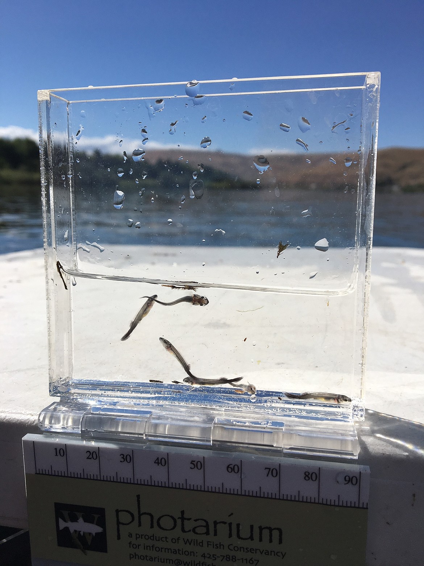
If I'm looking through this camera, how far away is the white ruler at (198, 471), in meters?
0.140 m
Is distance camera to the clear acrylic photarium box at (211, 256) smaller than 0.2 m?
yep
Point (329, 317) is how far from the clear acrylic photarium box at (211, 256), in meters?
0.040 m
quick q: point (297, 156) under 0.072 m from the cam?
nope
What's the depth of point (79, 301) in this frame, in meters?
0.169 m
